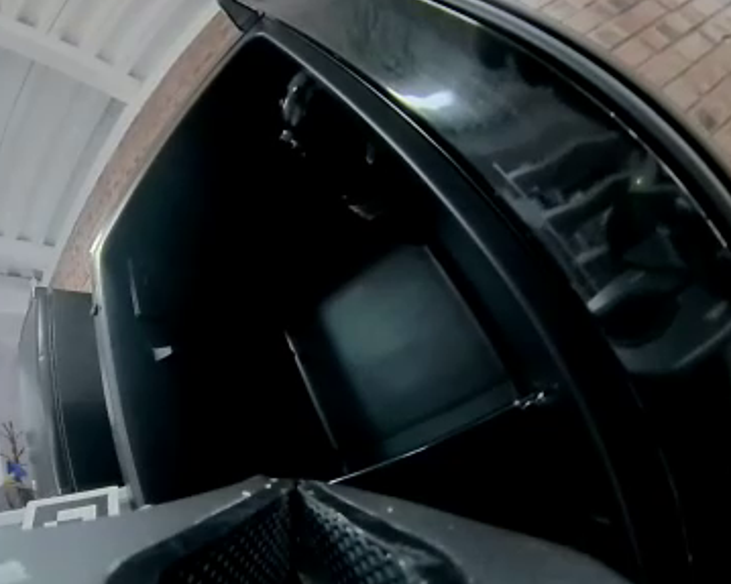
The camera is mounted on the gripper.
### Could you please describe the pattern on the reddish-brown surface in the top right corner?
It has a pattern of brick-like blocks separated by visible joint lines.

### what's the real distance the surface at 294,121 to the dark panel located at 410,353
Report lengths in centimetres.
Approximately 32.8 centimeters

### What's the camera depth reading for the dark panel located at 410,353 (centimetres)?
Approximately 44.1 centimeters

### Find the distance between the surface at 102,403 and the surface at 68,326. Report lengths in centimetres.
Approximately 19.5 centimeters

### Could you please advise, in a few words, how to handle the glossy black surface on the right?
Touch gently to avoid scratches.

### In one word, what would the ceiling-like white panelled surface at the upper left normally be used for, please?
Shelter

